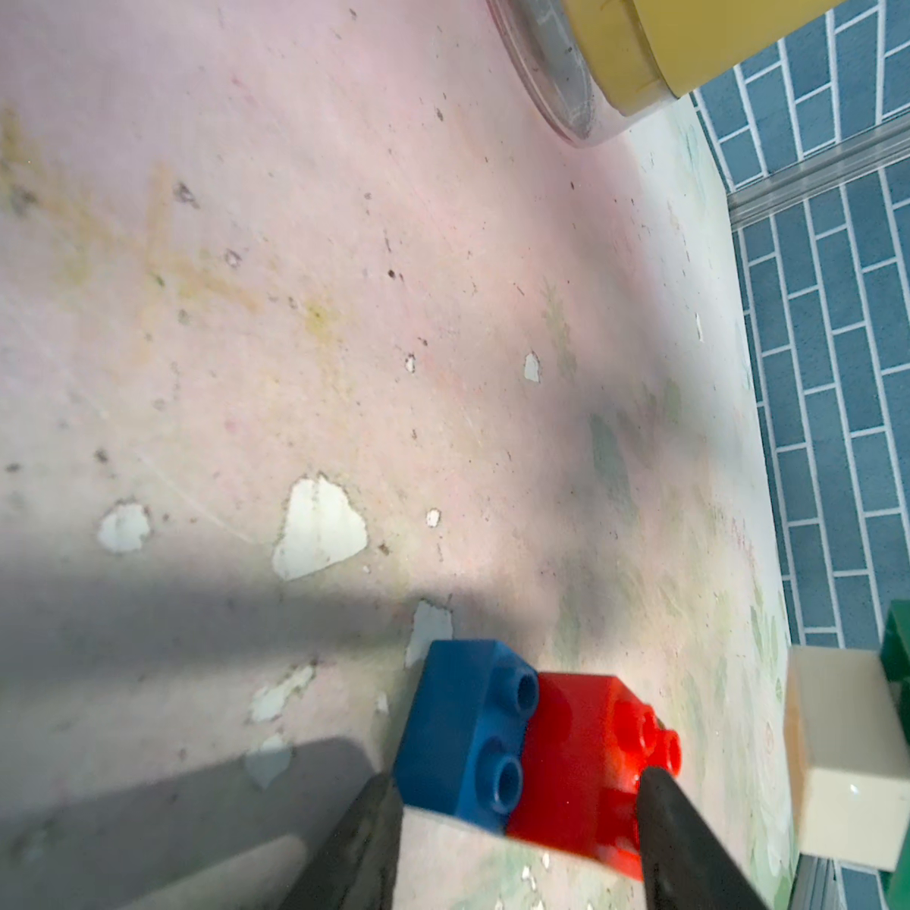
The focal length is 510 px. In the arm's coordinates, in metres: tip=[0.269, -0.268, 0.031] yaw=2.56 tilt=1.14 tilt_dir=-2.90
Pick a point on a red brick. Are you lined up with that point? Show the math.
Red brick: at (581, 763)
Going straight down, the gripper lands at: (515, 776)
Offset right in the picture ≈ 0.008 m
Offset up in the picture ≈ 0.002 m
Picture right, in the arm's axes = (cos(yaw), sin(yaw)) = (cos(2.56), sin(2.56)) = (-0.836, 0.549)
Picture up, in the arm's axes = (-sin(yaw), cos(yaw)) = (-0.549, -0.836)
Move = offset right · picture right + offset up · picture up = 0.008 · (-0.836, 0.549) + 0.002 · (-0.549, -0.836) = (-0.008, 0.003) m
Target = tip + move = (0.269, -0.268) + (-0.008, 0.003) = (0.261, -0.265) m
Length of the move = √((-0.008)² + 0.003²) = 0.009 m
Lined up (within 0.02 m)? 0.009 < 0.02, so yes
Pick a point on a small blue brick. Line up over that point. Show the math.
Small blue brick: at (466, 732)
Going straight down, the gripper lands at: (515, 776)
Offset right in the picture ≈ -0.007 m
Offset up in the picture ≈ 0.007 m
Picture right, in the arm's axes = (cos(yaw), sin(yaw)) = (cos(2.56), sin(2.56)) = (-0.836, 0.549)
Picture up, in the arm's axes = (-sin(yaw), cos(yaw)) = (-0.549, -0.836)
Move = offset right · picture right + offset up · picture up = -0.007 · (-0.836, 0.549) + 0.007 · (-0.549, -0.836) = (0.002, -0.010) m
Target = tip + move = (0.269, -0.268) + (0.002, -0.010) = (0.271, -0.278) m
Length of the move = √(0.002² + (-0.010)²) = 0.010 m
Lined up already (within 0.02 m)? 0.010 < 0.02, so yes
